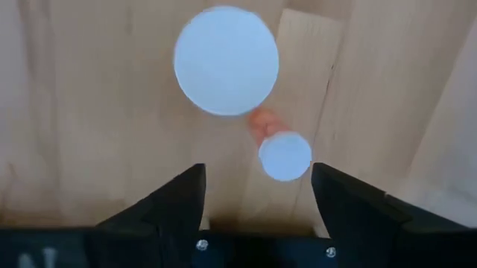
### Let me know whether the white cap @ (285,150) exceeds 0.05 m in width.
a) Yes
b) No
b) No

